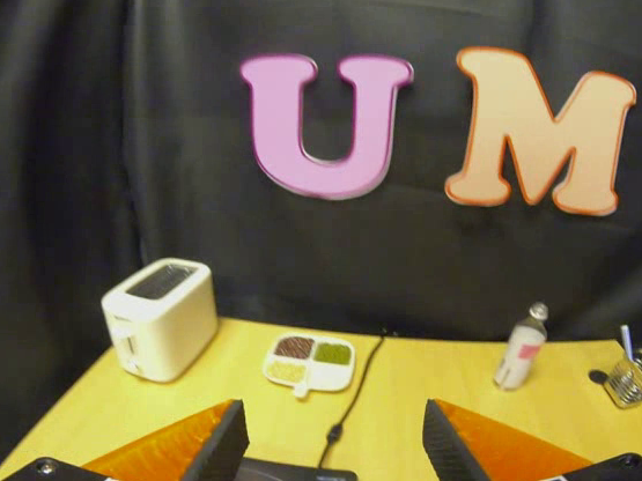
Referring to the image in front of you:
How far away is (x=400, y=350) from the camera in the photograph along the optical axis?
705 mm

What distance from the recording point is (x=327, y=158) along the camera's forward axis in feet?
2.08

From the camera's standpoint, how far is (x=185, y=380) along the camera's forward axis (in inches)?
22.75

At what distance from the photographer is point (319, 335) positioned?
0.74 metres

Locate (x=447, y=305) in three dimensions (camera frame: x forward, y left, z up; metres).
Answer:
(0.680, -0.245, -0.145)

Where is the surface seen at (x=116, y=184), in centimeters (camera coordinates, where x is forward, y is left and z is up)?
(69.3, 43.6, 13.6)

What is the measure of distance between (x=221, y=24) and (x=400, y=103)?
385 millimetres

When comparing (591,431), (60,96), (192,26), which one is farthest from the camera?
(192,26)

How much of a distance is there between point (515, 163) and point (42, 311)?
2.791 ft

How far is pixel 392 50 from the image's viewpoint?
1.753 feet

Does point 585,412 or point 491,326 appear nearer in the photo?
point 585,412

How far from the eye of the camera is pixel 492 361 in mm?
660

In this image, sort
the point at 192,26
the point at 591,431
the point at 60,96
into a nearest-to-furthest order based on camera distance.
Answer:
the point at 591,431
the point at 60,96
the point at 192,26

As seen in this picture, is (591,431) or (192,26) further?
(192,26)

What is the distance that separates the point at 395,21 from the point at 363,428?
29.59 inches

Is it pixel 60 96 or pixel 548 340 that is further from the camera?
pixel 548 340

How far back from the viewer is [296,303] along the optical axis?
75.4 cm

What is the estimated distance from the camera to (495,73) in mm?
496

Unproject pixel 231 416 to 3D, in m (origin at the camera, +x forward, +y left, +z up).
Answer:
(0.125, 0.035, -0.077)

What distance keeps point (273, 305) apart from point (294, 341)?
105 mm

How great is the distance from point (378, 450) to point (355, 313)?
33.6cm

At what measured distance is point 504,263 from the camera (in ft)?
2.02

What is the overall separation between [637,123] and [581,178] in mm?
181
